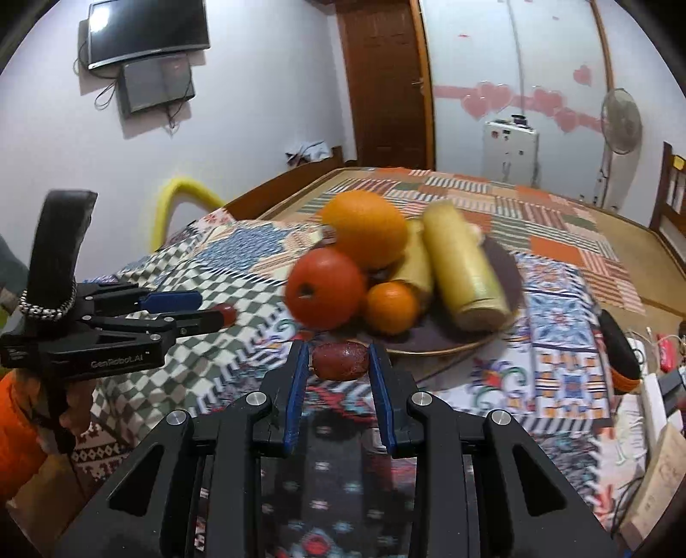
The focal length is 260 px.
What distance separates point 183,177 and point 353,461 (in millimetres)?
1468

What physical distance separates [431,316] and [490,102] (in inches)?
79.81

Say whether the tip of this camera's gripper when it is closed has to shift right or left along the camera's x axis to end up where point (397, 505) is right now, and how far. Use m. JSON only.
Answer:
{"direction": "right", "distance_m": 0.029}

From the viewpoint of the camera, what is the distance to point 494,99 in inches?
50.45

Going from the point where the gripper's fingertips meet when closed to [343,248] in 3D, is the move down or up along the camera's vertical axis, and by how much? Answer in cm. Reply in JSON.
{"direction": "up", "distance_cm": 5.9}

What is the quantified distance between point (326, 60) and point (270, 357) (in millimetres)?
2877

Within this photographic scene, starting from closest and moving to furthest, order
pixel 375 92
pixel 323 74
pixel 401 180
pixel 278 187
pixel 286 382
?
pixel 286 382 → pixel 278 187 → pixel 401 180 → pixel 323 74 → pixel 375 92

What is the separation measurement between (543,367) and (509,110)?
6.686 ft

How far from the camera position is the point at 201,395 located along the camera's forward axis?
0.520 ft

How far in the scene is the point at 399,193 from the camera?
93.6 cm

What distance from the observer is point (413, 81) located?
188.8 centimetres

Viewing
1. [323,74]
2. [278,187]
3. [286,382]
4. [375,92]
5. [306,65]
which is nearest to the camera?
[286,382]

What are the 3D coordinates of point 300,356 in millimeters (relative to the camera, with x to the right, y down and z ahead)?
(-14, 29, 105)

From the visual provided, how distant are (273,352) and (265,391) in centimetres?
10.5

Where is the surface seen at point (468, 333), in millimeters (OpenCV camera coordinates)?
(83, 30, 148)

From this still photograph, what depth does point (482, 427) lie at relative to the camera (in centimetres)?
6.5

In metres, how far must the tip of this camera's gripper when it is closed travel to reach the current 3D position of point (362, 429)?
0.045

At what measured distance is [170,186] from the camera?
108.0 cm

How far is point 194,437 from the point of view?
6.2 centimetres

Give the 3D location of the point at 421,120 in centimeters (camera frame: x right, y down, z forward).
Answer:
(83.3, -159.4, 211.1)

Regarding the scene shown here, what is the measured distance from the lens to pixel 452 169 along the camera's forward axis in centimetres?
178.1

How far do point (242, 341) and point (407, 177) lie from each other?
1.107 meters

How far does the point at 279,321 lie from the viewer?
21.4 cm

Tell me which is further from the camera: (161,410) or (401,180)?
(401,180)

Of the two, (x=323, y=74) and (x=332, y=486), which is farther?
(x=323, y=74)

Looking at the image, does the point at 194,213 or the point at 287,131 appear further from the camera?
the point at 287,131

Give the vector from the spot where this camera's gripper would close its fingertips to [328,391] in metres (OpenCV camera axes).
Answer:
(-0.005, 0.029, 0.026)
